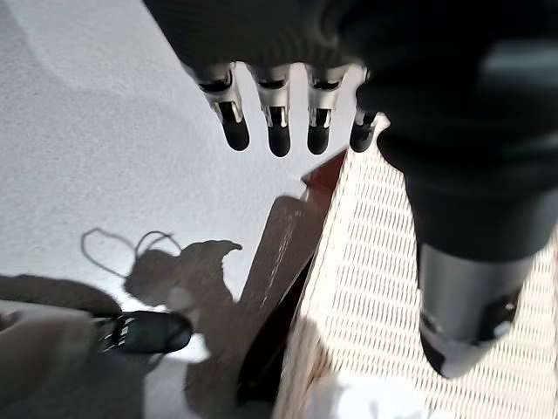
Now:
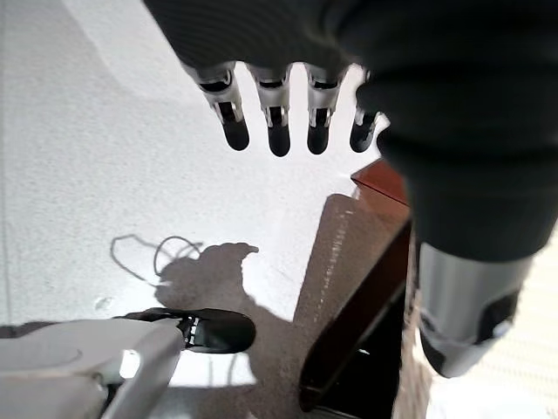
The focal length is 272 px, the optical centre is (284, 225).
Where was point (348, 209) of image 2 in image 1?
[296, 211]
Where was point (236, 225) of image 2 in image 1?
[177, 225]
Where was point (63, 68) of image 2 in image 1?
out of view
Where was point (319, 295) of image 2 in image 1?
[263, 293]
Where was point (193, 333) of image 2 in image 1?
[122, 336]
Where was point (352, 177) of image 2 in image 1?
[303, 179]
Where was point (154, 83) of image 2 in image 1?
[93, 74]
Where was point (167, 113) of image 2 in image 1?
[106, 107]
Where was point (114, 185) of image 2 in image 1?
[43, 181]
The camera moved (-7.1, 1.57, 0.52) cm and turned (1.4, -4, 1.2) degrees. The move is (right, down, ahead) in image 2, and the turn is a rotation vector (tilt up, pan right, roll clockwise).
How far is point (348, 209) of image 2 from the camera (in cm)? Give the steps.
Match in image 1: (296, 211)
Lens distortion: small
With the camera's turn undone = (296, 211) rotated by (-1.4, 4, -1.2) degrees = (315, 217)
Disparity in x = 315 - 348 = -33 px
Pixels from centre = 315 - 284 = 31 px
Depth = (focal length · move right - pixels from centre · move ahead) / disparity = (272 · (-7.1) - 31 · 0.52) / (-33) = (-1931.2 - 16.12) / (-33) = -1947.32 / (-33) = 59.0 cm
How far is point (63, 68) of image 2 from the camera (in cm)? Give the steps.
Match in image 1: out of view, so can't triangulate
Estimated depth ≈ 49.0 cm
